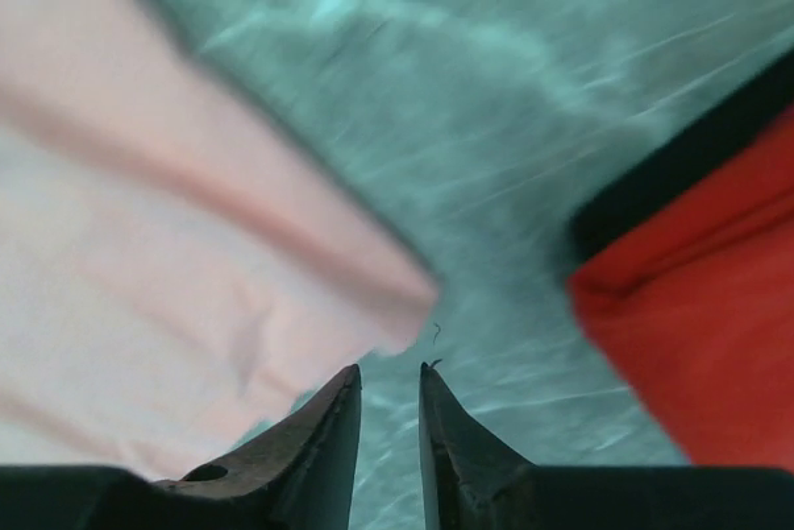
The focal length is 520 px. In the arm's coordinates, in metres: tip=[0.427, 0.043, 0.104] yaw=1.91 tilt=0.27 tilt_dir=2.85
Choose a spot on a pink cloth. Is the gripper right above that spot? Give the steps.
Pink cloth: at (175, 276)
Spot straight below the gripper: (361, 224)
Gap right in the image ≈ -0.081 m
Gap up in the image ≈ -0.017 m
Image right, in the arm's axes = (cos(yaw), sin(yaw)) = (cos(1.91), sin(1.91)) = (-0.333, 0.943)
Image up, in the arm's axes = (-sin(yaw), cos(yaw)) = (-0.943, -0.333)
Move = gap right · image right + gap up · image up = -0.081 · (-0.333, 0.943) + (-0.017) · (-0.943, -0.333) = (0.043, -0.071) m
New position = tip + move = (0.427, 0.043) + (0.043, -0.071) = (0.470, -0.028) m
Distance to move = √(0.043² + (-0.071)²) = 0.083 m
Lined up (within 0.02 m)? 0.083 ≥ 0.02, so no
